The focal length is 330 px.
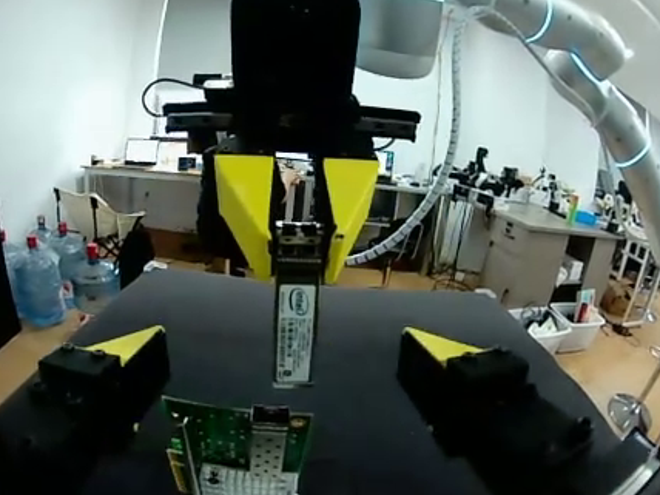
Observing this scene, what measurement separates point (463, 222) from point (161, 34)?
3212 millimetres

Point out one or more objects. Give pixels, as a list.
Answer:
- optical module (295, 326)

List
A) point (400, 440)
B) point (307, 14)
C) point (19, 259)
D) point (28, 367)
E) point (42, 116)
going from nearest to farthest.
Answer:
point (307, 14), point (400, 440), point (28, 367), point (19, 259), point (42, 116)

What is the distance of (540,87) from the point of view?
2606 millimetres

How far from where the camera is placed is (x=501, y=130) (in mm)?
2726

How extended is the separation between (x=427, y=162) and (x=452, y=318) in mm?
2595

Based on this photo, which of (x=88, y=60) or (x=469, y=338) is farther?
(x=88, y=60)

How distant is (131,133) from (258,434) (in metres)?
3.376

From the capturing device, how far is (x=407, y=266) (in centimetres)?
282.8

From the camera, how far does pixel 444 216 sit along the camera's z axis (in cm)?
250.2

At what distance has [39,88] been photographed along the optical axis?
128.7 centimetres

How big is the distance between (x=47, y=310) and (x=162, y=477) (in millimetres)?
1660

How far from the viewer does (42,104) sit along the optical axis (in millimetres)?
1364

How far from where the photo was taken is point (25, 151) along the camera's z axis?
132.0cm

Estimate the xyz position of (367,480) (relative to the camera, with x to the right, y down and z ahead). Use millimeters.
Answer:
(41, 202, 228)

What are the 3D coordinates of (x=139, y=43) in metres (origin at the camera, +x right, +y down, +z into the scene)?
(-1.846, -2.016, 2.341)

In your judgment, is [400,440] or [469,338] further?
[469,338]

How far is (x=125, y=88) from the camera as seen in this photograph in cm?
237.4
